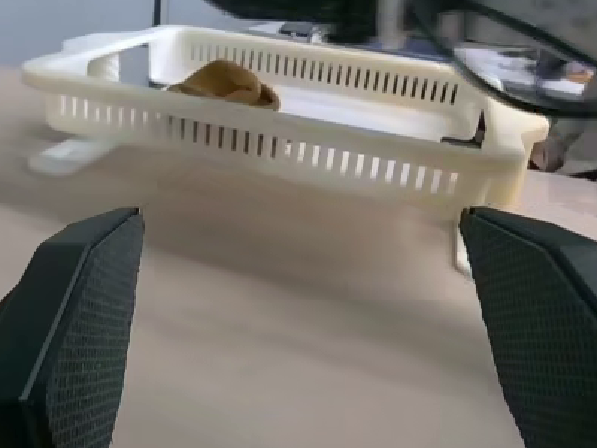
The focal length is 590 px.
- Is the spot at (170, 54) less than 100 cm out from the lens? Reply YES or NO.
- YES
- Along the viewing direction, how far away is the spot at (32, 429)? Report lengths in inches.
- Depth: 2.3 in.
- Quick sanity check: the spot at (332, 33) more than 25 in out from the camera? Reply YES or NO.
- NO
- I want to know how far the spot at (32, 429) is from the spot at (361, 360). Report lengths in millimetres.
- Approximately 268 mm.
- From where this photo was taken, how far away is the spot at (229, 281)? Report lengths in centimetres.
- The camera is 37.0 cm from the spot at (229, 281).
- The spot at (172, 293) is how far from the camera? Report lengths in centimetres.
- Roughly 34.9 cm.
